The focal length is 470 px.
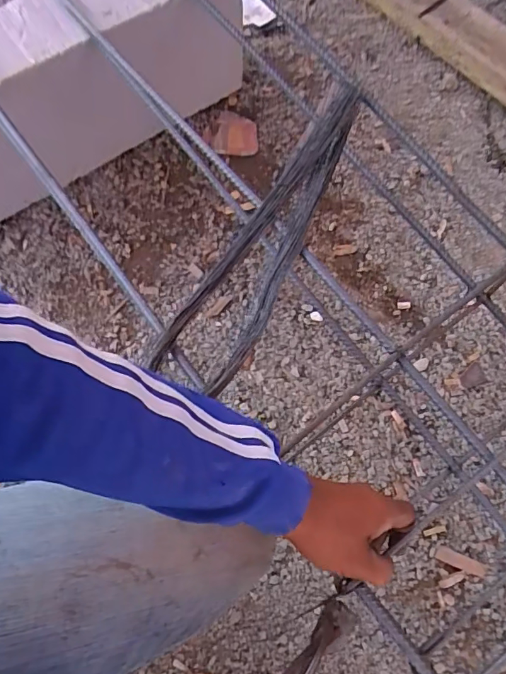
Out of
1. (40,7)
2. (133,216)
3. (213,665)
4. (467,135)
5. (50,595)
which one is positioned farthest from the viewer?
(467,135)

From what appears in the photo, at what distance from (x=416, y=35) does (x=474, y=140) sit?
241 mm

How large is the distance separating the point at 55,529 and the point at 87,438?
0.450 feet

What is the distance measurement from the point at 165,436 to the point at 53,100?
0.69 metres

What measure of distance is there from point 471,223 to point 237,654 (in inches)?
29.24

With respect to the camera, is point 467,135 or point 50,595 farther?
point 467,135

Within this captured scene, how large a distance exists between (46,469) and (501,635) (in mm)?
614

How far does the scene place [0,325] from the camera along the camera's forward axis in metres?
0.25

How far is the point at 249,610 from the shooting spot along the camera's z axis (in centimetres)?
58.1

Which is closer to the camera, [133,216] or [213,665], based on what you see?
[213,665]

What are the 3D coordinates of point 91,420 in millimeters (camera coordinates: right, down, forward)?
(-88, 48, 269)

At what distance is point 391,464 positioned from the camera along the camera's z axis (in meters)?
0.65

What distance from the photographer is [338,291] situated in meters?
0.46

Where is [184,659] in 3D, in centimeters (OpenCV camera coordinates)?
(-8.5, 40.2, 55.7)

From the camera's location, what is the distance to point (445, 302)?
74.5 cm

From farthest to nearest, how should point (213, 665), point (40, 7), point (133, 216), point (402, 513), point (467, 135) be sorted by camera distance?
point (467, 135), point (133, 216), point (40, 7), point (213, 665), point (402, 513)

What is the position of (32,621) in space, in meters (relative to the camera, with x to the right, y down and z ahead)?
(-0.155, 0.203, 0.332)

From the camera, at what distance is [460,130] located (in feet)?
2.89

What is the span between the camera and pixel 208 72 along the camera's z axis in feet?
2.43

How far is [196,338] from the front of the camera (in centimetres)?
72.0

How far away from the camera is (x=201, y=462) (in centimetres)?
30.6

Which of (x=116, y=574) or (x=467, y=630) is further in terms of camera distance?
(x=467, y=630)

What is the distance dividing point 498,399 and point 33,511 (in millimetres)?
624
